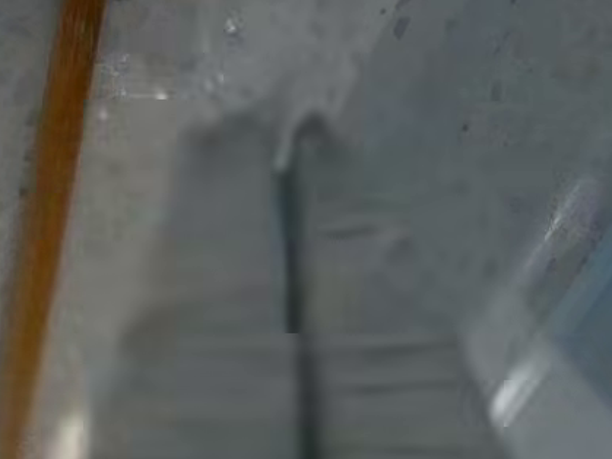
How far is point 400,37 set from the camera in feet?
0.500

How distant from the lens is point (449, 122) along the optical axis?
0.159 meters

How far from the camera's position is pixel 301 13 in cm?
14.6

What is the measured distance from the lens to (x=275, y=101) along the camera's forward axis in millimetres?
151

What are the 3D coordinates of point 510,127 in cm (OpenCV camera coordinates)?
(3.3, -1.7, 16.1)

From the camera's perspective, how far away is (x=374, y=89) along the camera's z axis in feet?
0.508

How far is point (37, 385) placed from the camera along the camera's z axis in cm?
16.5

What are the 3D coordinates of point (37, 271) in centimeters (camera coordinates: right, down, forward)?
(-4.5, 0.7, 15.4)

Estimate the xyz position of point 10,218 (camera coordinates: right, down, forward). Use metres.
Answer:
(-0.048, -0.002, 0.147)

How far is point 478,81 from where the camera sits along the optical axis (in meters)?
0.158

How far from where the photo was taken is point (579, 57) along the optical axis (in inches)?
6.20

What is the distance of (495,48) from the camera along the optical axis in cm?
15.7
